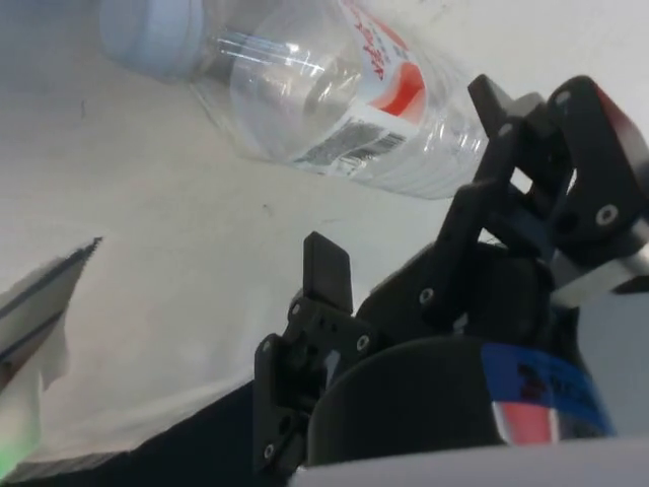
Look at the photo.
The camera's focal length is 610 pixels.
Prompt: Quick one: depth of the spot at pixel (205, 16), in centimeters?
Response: Roughly 19.4 centimeters.

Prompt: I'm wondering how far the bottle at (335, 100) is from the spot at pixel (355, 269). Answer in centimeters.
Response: That's roughly 35.7 centimeters.

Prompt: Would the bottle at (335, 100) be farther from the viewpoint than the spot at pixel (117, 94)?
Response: no

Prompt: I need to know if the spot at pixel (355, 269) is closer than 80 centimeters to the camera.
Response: yes

